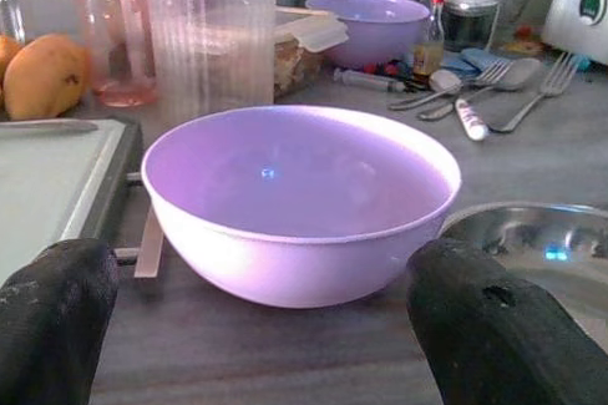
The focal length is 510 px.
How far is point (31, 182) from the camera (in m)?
0.30
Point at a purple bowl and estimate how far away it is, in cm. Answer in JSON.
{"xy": [302, 196], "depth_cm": 26.8}
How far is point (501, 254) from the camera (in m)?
0.24
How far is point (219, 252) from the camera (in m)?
0.19
